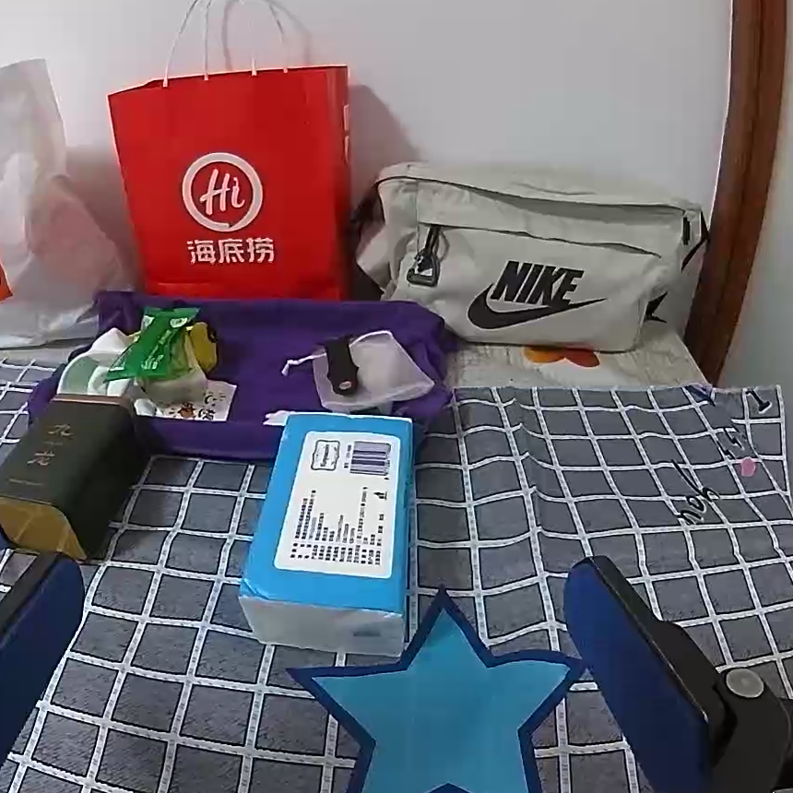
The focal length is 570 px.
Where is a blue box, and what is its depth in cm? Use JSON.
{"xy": [325, 572], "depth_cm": 29.7}
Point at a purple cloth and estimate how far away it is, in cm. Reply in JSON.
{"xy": [259, 335], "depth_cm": 59.9}
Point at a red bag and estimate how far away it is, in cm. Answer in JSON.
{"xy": [233, 168], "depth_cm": 52.8}
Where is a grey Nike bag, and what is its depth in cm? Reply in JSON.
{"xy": [521, 255], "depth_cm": 52.6}
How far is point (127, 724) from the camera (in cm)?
27.1
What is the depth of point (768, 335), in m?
0.542
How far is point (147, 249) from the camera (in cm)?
59.9
